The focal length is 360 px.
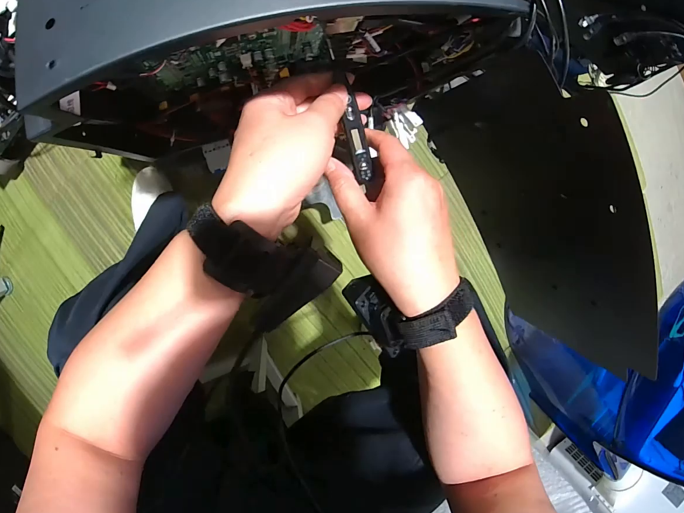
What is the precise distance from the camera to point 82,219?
648mm

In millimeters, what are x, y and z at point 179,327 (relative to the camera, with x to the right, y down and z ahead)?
(-91, 40, 185)

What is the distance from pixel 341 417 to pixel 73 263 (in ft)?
2.266

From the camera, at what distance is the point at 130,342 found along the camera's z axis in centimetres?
17.6

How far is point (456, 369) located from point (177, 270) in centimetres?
19.6

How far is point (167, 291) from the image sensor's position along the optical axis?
0.182m

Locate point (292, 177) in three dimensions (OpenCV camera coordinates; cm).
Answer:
(-2.7, -4.4, 19.5)

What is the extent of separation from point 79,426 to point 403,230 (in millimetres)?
250

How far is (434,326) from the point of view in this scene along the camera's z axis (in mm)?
227

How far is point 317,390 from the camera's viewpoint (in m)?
0.827

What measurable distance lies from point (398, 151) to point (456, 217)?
0.243 meters

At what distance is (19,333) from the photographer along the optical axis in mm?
653

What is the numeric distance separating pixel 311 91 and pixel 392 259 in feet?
0.436

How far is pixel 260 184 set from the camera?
190 millimetres

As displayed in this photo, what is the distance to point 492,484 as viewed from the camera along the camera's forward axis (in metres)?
0.247

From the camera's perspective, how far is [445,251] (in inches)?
9.49

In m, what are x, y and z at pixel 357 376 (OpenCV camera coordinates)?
(0.040, 0.280, 0.812)

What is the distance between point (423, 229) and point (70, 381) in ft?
0.822
